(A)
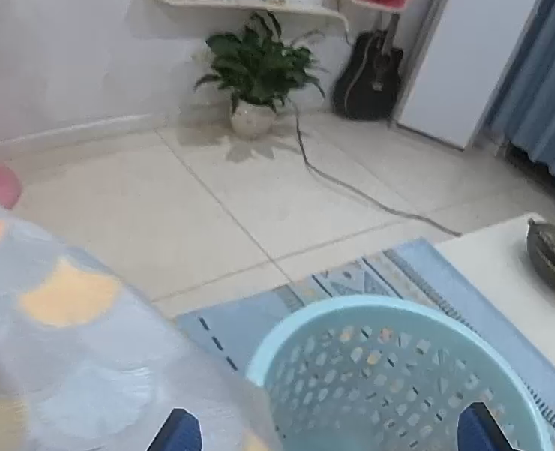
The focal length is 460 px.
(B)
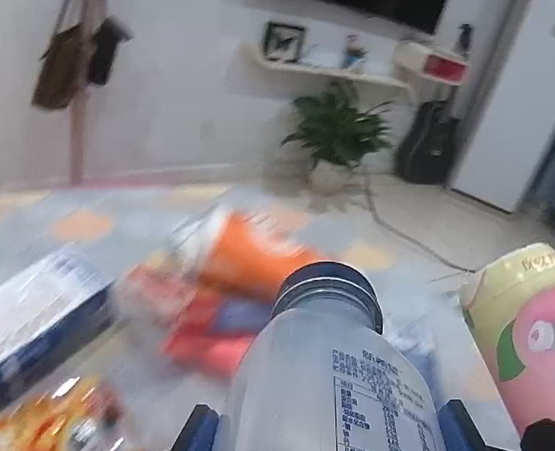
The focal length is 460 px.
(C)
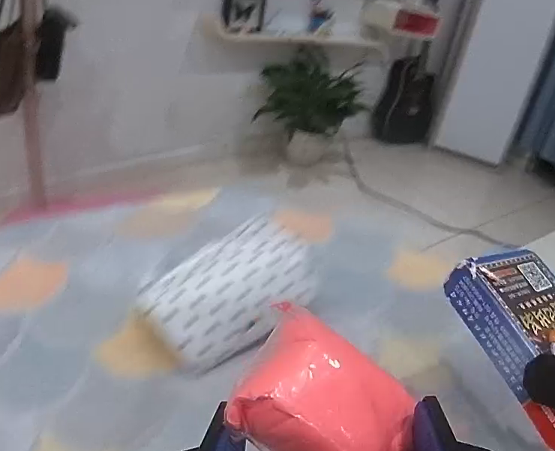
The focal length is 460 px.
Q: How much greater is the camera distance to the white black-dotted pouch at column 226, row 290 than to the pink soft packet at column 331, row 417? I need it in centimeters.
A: approximately 13.2 cm
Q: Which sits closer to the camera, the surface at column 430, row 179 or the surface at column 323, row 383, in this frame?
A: the surface at column 323, row 383
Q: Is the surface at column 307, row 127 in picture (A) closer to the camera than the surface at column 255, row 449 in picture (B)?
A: nope
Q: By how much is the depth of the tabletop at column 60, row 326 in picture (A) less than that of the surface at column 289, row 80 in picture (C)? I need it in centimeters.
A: 168.8 cm
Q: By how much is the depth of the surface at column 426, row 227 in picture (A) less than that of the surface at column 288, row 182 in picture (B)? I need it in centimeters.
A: 45.4 cm
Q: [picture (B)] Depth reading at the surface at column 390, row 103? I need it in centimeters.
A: approximately 240.8 cm
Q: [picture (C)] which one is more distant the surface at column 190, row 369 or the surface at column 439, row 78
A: the surface at column 439, row 78
